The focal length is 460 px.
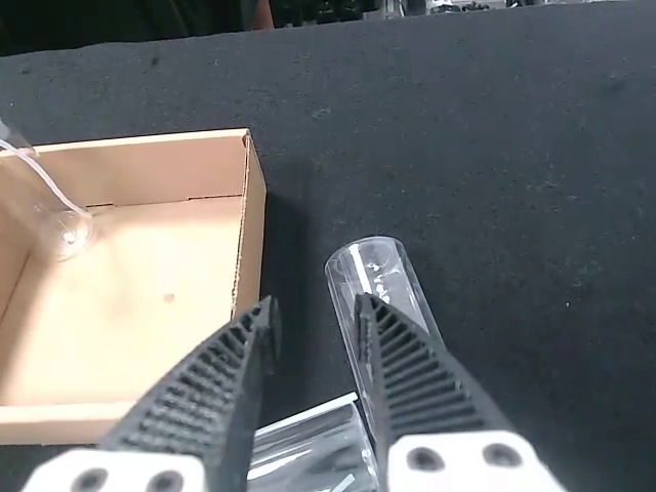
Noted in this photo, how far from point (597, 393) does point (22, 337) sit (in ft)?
0.963

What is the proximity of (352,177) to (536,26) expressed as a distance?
0.187m

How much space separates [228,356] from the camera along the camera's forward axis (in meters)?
0.105

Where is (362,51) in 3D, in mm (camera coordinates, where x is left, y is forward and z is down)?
(-30, 350, -141)

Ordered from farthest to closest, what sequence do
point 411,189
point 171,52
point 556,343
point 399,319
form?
point 171,52, point 411,189, point 556,343, point 399,319

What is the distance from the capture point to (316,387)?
0.224 metres

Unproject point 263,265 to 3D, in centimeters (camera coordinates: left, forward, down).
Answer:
(3.3, 26.4, 1.5)

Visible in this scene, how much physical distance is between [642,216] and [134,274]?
28.3cm

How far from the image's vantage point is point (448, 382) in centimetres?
9.6

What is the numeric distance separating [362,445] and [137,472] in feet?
0.484

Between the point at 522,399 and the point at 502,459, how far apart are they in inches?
5.86

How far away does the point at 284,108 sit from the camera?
329 mm

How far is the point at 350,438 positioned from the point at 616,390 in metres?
0.120

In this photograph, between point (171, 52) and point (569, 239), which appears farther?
point (171, 52)

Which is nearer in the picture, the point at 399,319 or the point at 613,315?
the point at 399,319

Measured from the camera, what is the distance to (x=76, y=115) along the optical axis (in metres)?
0.353

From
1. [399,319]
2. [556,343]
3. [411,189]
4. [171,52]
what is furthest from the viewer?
[171,52]

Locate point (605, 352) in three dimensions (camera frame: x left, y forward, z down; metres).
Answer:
(-0.131, 0.216, 0.052)

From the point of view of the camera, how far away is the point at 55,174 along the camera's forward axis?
28.0cm

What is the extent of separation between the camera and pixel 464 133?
0.295 metres

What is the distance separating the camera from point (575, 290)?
0.233 metres

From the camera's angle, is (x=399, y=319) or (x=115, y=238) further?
(x=115, y=238)

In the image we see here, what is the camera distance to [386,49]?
34.7 centimetres
